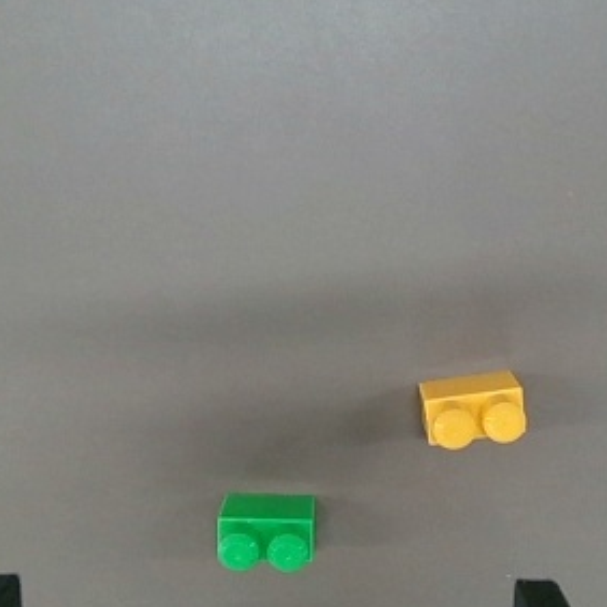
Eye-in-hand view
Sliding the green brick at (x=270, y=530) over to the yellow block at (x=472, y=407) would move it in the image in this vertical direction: up.
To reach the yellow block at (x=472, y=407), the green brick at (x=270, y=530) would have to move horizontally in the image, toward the right.
